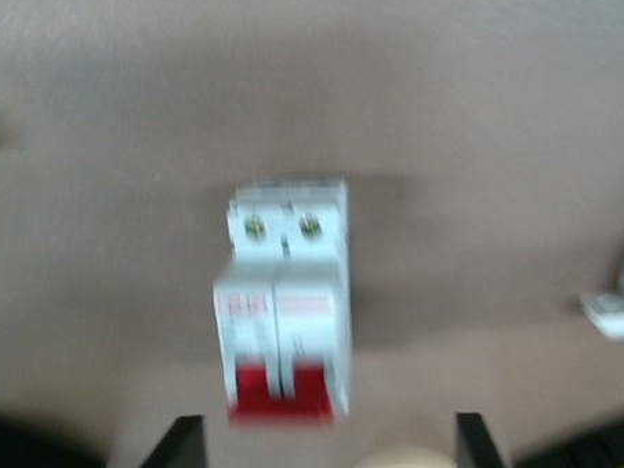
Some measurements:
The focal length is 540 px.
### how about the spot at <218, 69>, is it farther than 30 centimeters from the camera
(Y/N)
N

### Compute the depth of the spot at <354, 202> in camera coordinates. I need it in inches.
8.2 inches.

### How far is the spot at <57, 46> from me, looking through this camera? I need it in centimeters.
Looks like 20.3 centimeters.

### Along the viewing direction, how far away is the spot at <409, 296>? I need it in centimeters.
It's 22.1 centimeters away.

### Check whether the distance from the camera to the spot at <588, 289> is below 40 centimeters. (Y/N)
Y

